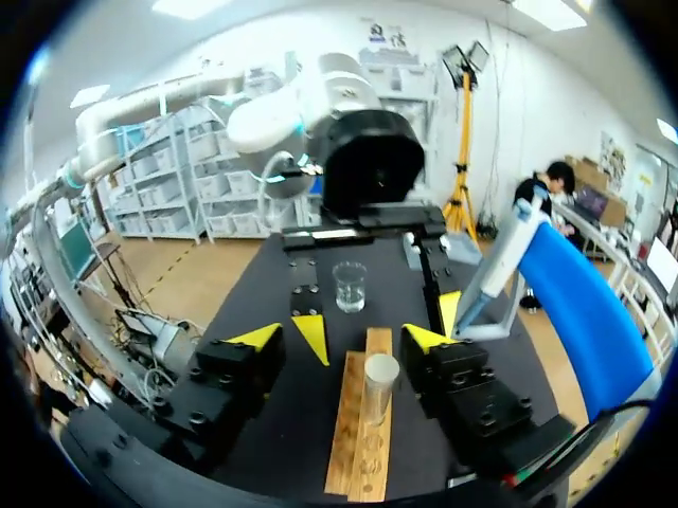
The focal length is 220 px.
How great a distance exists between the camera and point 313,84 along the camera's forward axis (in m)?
0.209

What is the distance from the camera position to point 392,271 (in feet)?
1.815

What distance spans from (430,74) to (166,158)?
2.688 meters

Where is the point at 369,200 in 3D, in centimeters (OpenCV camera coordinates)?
(1.9, -3.4, 16.2)

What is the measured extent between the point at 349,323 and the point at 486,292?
0.874 feet

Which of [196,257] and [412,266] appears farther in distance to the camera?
[196,257]

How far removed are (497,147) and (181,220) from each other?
3.936 meters

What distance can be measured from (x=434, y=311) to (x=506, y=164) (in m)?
2.708

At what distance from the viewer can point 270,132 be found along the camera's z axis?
241mm

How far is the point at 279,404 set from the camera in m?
0.272

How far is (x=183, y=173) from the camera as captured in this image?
1.961 m

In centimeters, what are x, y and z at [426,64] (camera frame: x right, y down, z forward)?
(82.0, -181.2, 154.0)

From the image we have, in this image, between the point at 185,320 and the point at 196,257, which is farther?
the point at 196,257

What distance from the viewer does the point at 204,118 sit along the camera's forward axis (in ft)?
5.143

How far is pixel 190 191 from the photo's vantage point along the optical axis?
7.026 feet

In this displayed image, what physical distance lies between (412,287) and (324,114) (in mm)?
421

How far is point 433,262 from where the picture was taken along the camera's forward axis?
0.167 meters

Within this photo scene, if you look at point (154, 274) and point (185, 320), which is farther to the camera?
point (154, 274)

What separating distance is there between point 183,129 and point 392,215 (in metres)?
2.699

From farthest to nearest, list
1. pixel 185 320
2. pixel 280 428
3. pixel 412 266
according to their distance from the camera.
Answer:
pixel 185 320 → pixel 412 266 → pixel 280 428

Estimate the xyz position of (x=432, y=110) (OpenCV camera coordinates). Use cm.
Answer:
(80.8, -123.8, 163.6)

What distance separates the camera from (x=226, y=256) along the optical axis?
202.6 cm

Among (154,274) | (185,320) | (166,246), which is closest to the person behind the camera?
(185,320)
